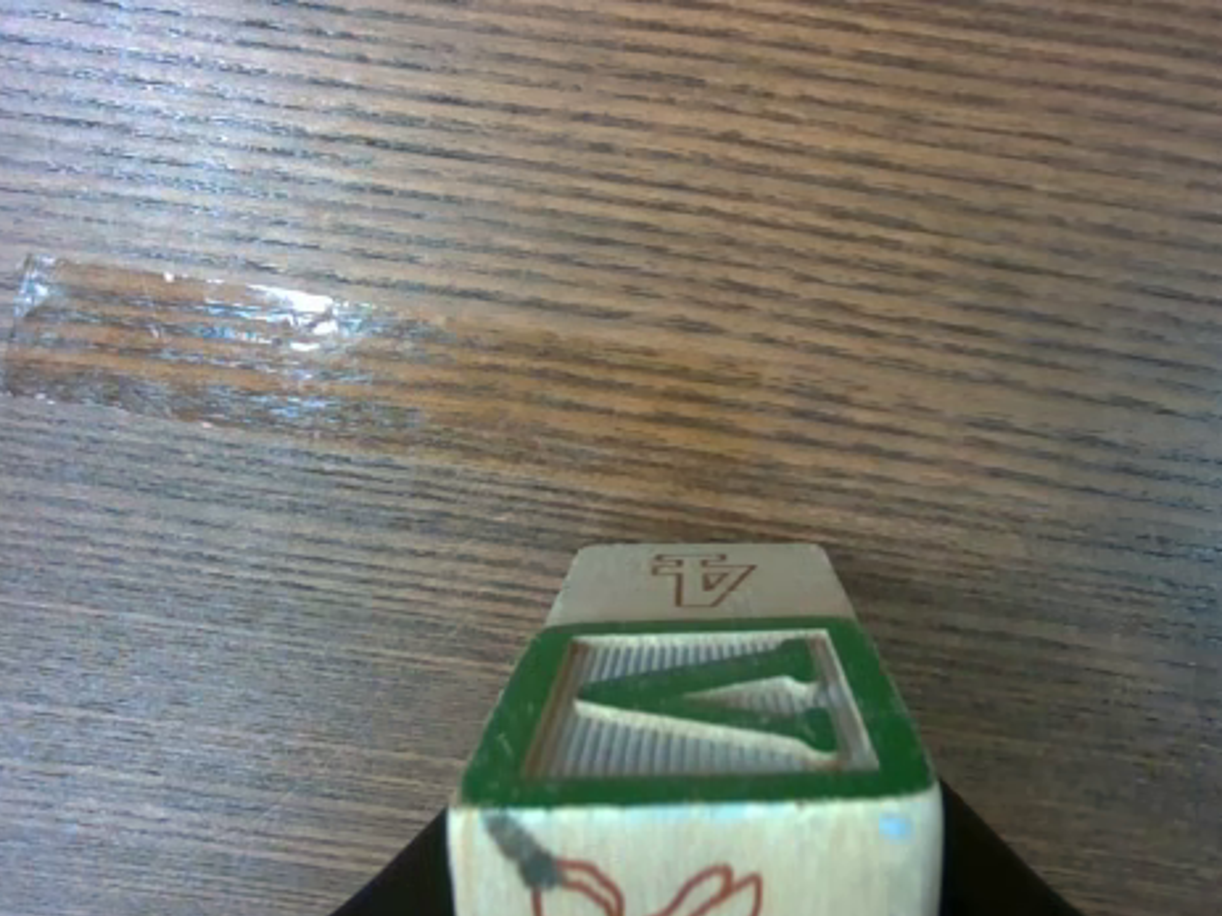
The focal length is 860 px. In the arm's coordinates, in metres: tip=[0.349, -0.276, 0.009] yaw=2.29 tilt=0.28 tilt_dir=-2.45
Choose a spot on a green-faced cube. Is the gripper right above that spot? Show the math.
Green-faced cube: at (695, 809)
Where the gripper would land: (704, 704)
Gap right in the image ≈ -0.001 m
Gap up in the image ≈ 0.019 m (measured in the arm's xy plane; from this camera angle, the point appears below the landing spot)
Image right, in the arm's axes = (cos(yaw), sin(yaw)) = (cos(2.29), sin(2.29)) = (-0.659, 0.752)
Image up, in the arm's axes = (-sin(yaw), cos(yaw)) = (-0.752, -0.659)
Move = gap right × image right + gap up × image up = -0.001 × (-0.659, 0.752) + 0.019 × (-0.752, -0.659) = (-0.014, -0.013) m
Target = tip + move = (0.349, -0.276) + (-0.014, -0.013) = (0.335, -0.289) m
Distance to move = √((-0.014)² + (-0.013)²) = 0.019 m
Lined up (within 0.02 m)? 0.019 < 0.02, so yes
